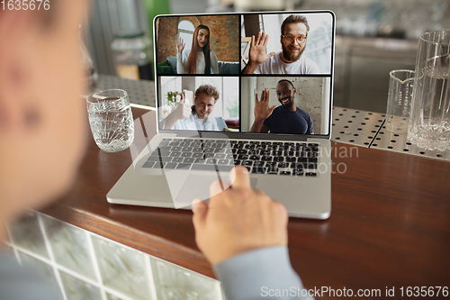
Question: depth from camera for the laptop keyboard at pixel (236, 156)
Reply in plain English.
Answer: Maybe 30.1 inches.

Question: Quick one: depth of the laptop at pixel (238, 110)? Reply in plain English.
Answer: Roughly 31.8 inches.

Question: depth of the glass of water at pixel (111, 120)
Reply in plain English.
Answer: Depth: 31.9 inches.

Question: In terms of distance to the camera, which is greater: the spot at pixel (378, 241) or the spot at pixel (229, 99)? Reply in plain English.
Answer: The spot at pixel (229, 99) sits farther back.

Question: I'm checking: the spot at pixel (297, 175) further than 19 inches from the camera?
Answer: Yes.

